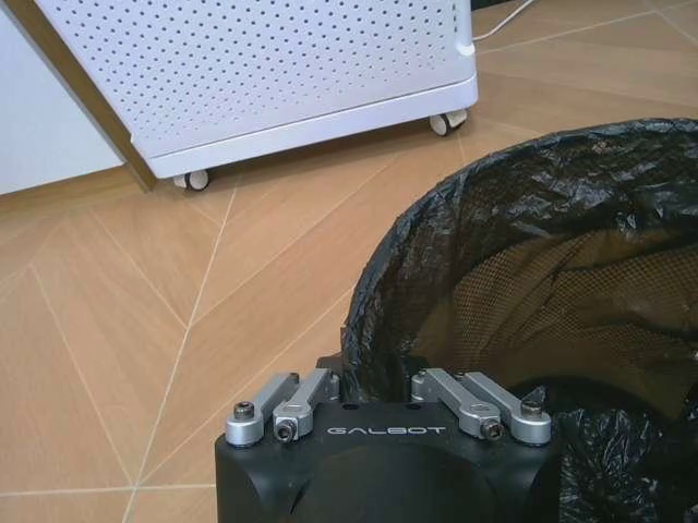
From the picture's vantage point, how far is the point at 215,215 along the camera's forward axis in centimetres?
72.5

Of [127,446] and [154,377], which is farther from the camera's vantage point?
[154,377]

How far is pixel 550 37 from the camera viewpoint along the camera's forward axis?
2.715 feet

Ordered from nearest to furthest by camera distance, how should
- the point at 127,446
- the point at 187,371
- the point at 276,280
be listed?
the point at 127,446 < the point at 187,371 < the point at 276,280

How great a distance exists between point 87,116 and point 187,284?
34.6 cm

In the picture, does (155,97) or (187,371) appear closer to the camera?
(187,371)

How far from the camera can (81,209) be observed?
85.5 centimetres

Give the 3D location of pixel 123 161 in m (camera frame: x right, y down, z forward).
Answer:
(-0.411, -0.194, 0.773)

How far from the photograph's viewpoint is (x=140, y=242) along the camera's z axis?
72.8 centimetres

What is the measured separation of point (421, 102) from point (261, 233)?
0.311 m

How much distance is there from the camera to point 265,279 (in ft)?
1.955

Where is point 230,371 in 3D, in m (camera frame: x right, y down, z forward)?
(-0.142, 0.122, 0.509)

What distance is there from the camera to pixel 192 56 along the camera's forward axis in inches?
23.08

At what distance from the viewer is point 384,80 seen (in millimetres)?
608

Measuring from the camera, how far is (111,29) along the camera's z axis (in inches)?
22.23

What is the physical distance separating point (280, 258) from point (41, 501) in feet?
1.259

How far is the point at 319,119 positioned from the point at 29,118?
487 millimetres

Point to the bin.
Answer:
(545,283)
